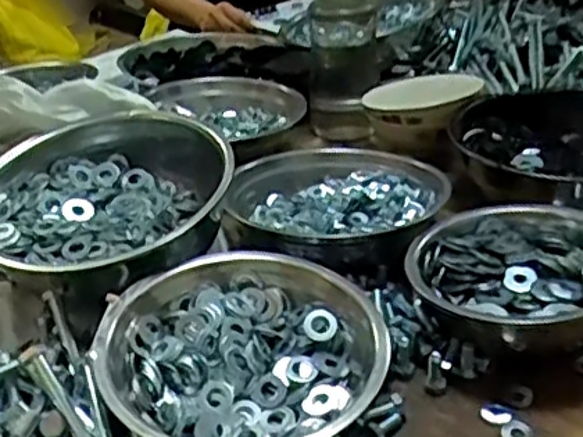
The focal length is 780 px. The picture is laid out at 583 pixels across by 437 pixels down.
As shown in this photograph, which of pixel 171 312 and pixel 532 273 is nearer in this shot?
pixel 171 312

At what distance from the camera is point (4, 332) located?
0.61 m

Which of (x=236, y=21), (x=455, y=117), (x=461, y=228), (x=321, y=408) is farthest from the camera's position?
(x=236, y=21)

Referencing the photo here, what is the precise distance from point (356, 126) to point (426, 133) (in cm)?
14.9

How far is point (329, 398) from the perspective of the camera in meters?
0.52

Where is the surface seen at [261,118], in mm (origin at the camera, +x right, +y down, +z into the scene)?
(-38, -128, 1007)

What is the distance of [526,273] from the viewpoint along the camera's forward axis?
0.66 metres

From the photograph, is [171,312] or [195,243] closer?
[171,312]

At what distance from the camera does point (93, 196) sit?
2.243 ft

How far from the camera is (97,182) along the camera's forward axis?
0.70m

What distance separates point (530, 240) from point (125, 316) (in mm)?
381

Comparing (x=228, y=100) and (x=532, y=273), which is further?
(x=228, y=100)

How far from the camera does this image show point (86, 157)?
0.74 metres

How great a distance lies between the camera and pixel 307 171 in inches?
34.25

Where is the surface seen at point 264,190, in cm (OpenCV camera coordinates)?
(-2.9, -3.0, 84.5)

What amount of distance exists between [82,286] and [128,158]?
183mm

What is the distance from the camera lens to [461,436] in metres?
0.57

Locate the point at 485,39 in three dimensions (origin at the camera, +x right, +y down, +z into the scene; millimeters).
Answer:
(275, -255, 1131)

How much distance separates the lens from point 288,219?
79.0 cm

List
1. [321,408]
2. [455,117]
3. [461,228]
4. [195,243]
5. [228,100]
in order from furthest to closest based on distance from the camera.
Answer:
[228,100] → [455,117] → [461,228] → [195,243] → [321,408]

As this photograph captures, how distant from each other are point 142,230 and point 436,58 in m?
0.69

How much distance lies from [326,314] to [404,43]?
2.477 feet

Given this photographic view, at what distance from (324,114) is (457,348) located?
0.53 metres
